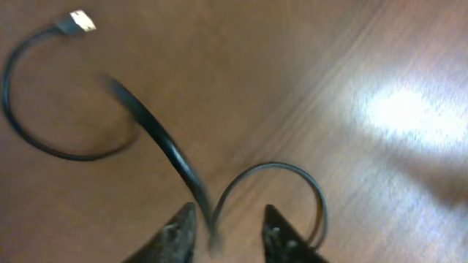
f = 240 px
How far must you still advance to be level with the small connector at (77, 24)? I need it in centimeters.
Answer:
roughly 20.6cm
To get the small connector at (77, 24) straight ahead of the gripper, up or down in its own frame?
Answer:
up
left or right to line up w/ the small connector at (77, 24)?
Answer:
left
